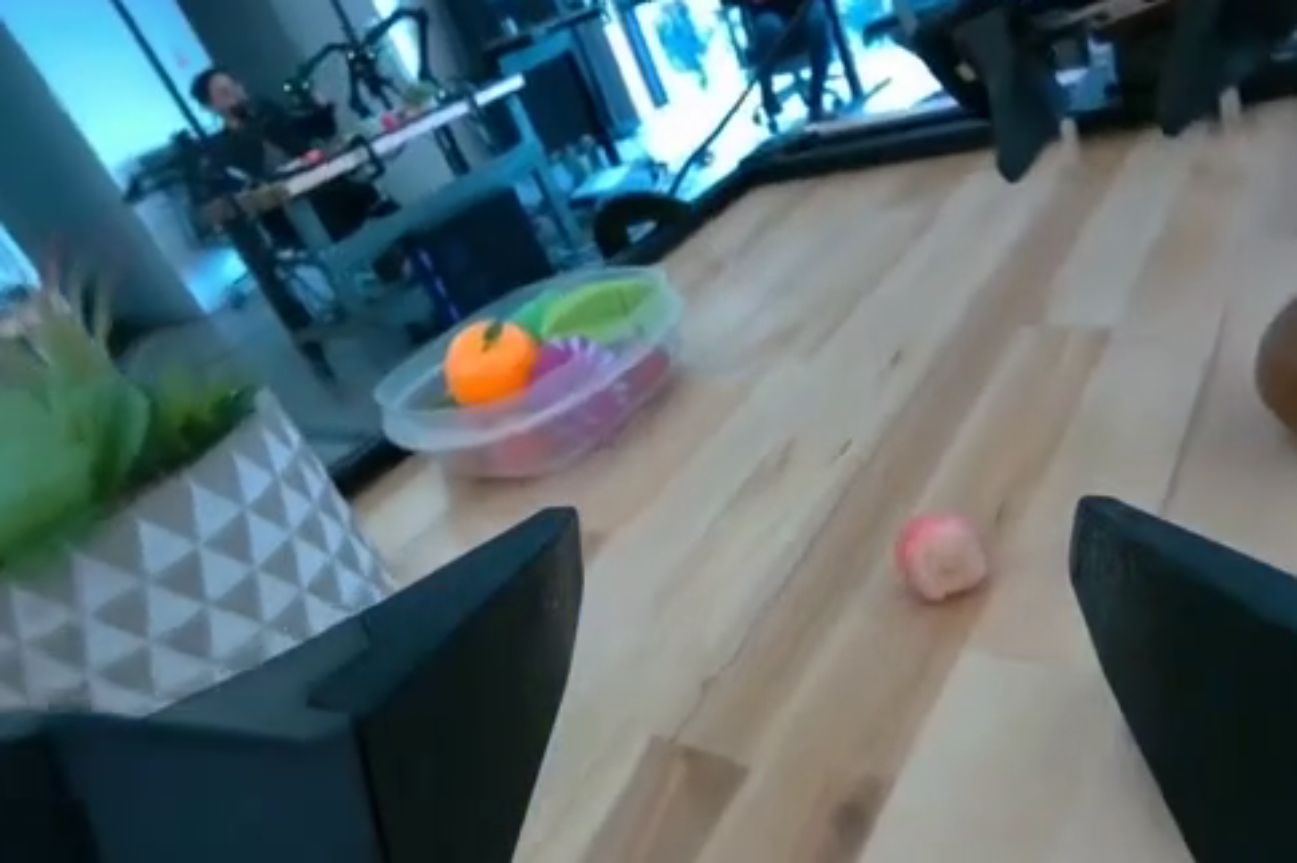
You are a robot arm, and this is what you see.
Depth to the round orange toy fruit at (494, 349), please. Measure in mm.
approximately 472 millimetres

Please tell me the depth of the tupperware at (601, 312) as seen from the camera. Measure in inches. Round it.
approximately 20 inches

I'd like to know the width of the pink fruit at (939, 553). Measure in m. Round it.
approximately 0.03 metres

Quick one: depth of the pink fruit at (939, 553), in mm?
approximately 281 millimetres

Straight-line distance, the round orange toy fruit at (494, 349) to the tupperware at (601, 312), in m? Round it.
approximately 0.07 metres

